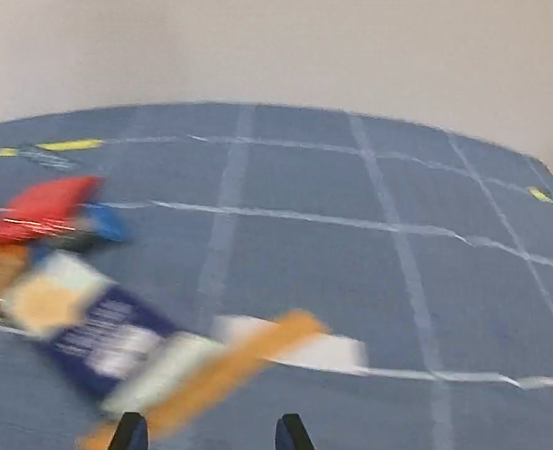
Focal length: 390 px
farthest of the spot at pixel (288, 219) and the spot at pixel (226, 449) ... The spot at pixel (288, 219)
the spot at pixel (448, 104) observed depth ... 45.3 centimeters
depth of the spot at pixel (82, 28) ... 40.8 centimeters
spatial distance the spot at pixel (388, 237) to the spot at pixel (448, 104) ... 28.5 centimeters
